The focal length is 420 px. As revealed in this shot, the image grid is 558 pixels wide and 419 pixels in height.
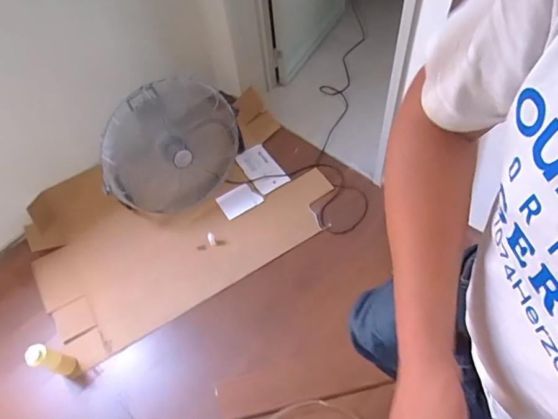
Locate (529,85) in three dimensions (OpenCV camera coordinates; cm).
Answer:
(15.8, -7.8, 26.4)

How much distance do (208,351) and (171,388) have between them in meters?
0.168

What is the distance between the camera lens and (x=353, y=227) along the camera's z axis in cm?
170.3

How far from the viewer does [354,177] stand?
1.867 m

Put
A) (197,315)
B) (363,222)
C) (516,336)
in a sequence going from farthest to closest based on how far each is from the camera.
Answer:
(363,222), (197,315), (516,336)

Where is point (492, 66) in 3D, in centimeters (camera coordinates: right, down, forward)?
(14.9, -10.0, 29.2)

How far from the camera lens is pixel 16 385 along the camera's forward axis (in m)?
1.454

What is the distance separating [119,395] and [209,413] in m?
0.329

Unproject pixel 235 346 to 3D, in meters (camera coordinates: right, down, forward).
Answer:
(-0.153, 0.485, 1.487)

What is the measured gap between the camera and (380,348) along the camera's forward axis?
2.848 ft

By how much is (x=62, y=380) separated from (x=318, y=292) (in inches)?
37.69

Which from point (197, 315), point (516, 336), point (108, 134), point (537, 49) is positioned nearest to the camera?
point (537, 49)

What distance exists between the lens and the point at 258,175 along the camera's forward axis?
1.890m

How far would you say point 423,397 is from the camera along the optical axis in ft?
1.125

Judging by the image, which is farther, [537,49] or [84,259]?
[84,259]

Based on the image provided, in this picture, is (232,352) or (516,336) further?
(232,352)

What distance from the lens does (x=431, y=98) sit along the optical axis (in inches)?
13.94

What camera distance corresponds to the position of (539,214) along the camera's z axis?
0.269m

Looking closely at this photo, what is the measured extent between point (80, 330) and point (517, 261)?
1593 millimetres

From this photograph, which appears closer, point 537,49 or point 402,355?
point 537,49

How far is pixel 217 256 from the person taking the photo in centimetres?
167.6

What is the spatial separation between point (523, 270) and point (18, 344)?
1.731 m

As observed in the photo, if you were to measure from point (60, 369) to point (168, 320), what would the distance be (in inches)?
15.11
